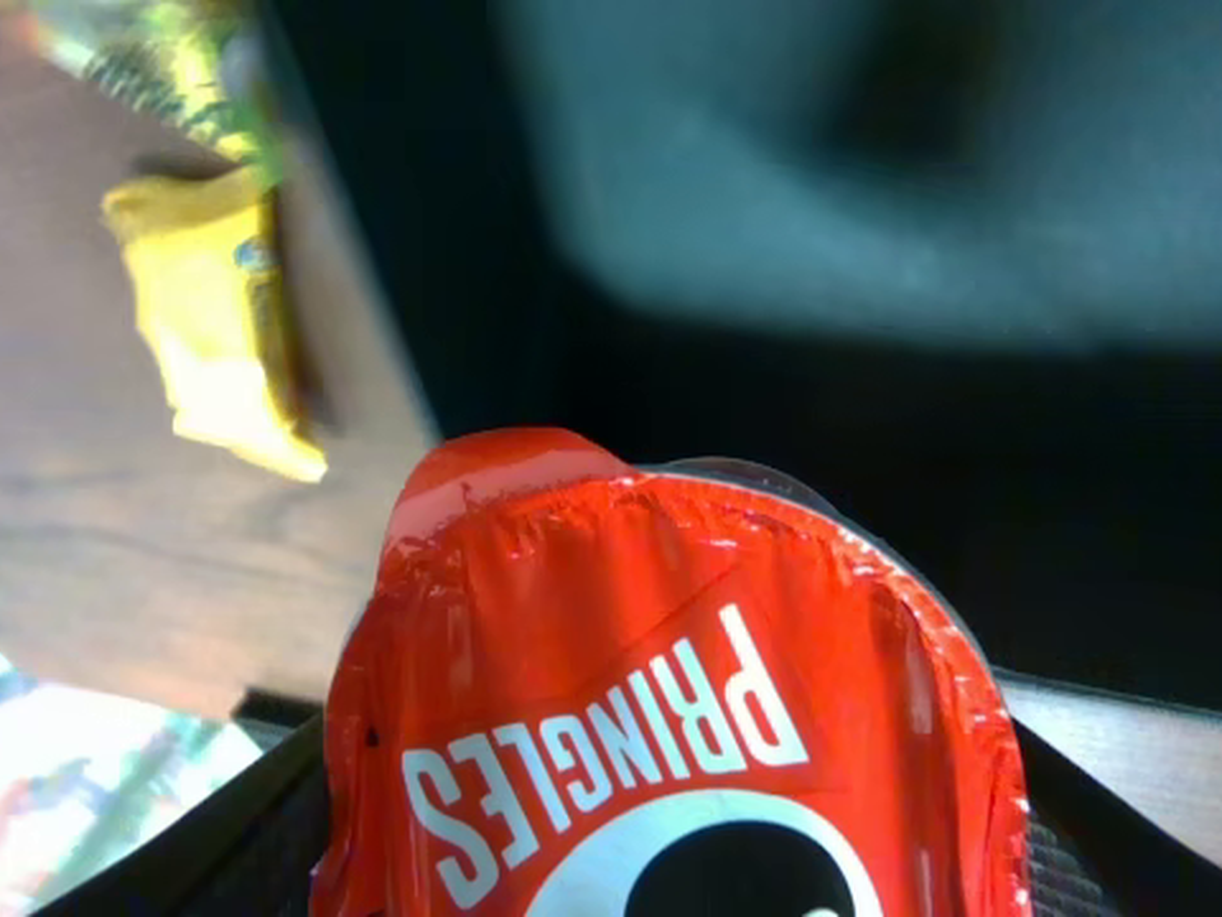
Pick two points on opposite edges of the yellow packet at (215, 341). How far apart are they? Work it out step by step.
True span ≈ 10.5 cm
Endpoints: (180, 182), (240, 454)
Span in the image = √((240 - 180)² + (454 - 182)²) = 279 px
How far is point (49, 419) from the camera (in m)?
0.421
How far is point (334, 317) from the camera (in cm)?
29.6
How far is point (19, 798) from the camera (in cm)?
100.1
